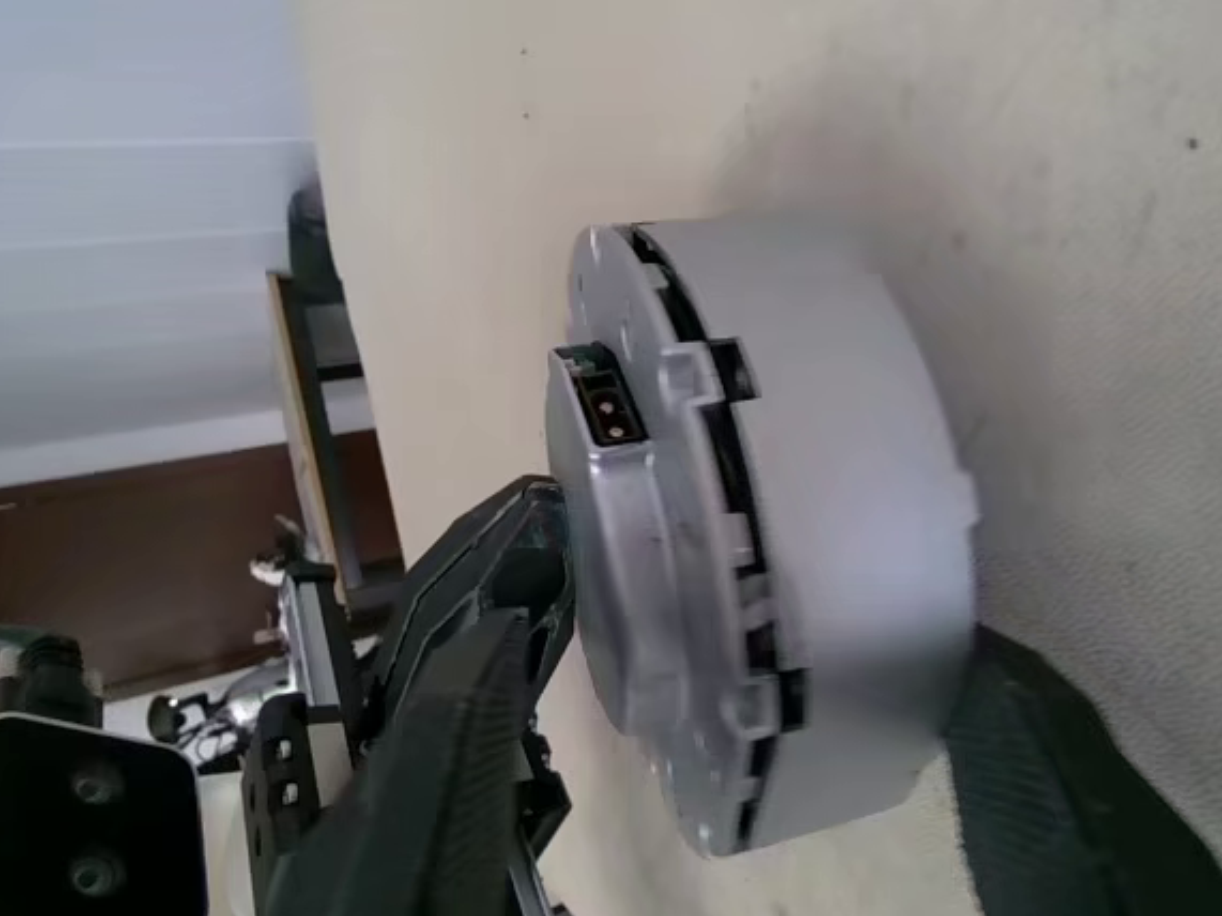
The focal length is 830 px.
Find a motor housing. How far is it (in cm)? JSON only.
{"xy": [846, 407], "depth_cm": 8.9}
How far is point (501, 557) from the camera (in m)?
0.14
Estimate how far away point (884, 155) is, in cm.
12.1
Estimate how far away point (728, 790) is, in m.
0.09
